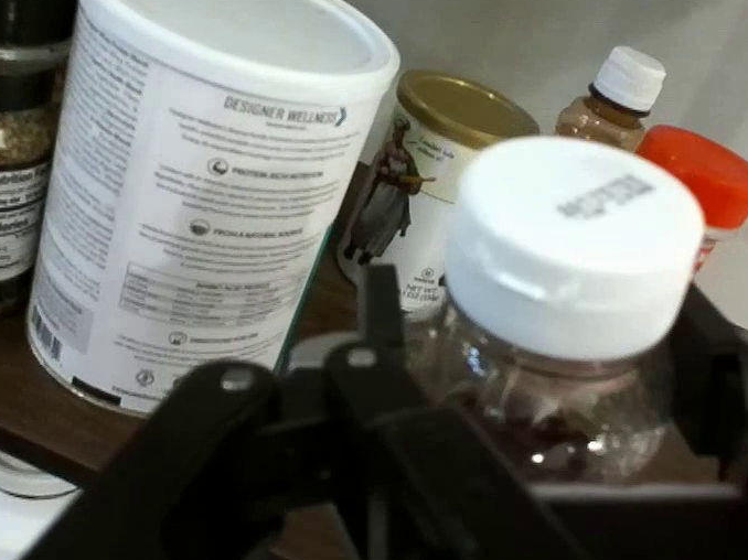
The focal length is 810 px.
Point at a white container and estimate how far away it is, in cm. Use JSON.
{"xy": [207, 172], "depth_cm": 23.6}
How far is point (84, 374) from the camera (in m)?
0.28
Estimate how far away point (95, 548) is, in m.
0.09
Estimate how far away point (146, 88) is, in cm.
22.5
